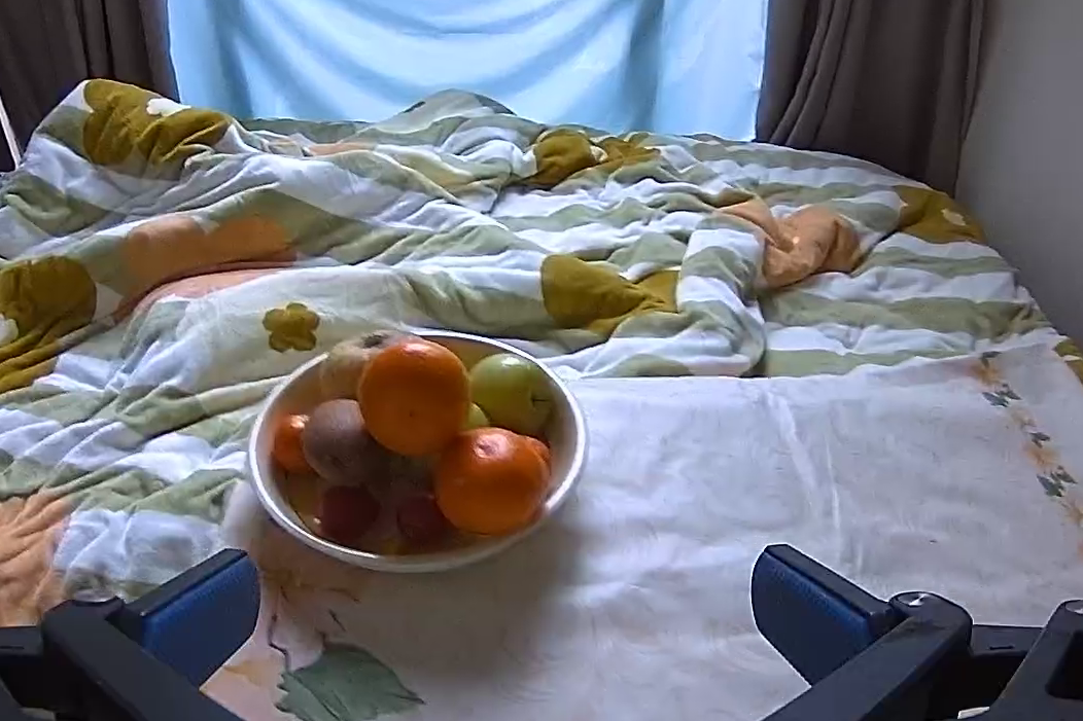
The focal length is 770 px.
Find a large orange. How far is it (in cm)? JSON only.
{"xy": [411, 395], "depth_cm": 37.0}
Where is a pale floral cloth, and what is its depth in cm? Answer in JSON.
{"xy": [815, 514], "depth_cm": 42.8}
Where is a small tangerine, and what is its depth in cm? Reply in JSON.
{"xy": [292, 440], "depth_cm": 42.8}
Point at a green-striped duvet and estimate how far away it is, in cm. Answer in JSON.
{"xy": [114, 321], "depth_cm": 91.0}
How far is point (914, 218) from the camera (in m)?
1.139
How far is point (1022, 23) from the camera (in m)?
1.053
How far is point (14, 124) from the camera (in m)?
1.367
